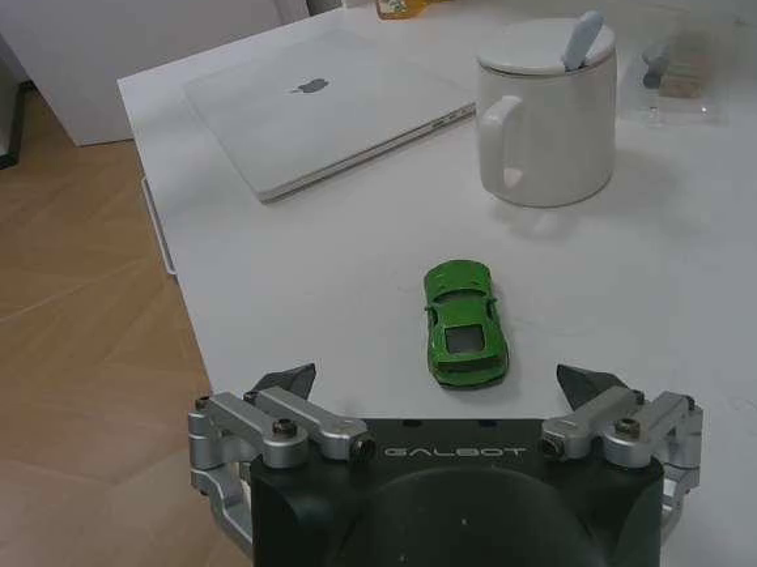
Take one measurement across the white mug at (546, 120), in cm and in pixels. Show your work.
True span ≈ 11.5 cm
Opposite edges: (546, 20), (546, 205)
Span in pixels = 205 − 20 = 185 px
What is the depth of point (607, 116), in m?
0.30
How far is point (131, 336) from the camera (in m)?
1.35
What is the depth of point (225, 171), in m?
0.43
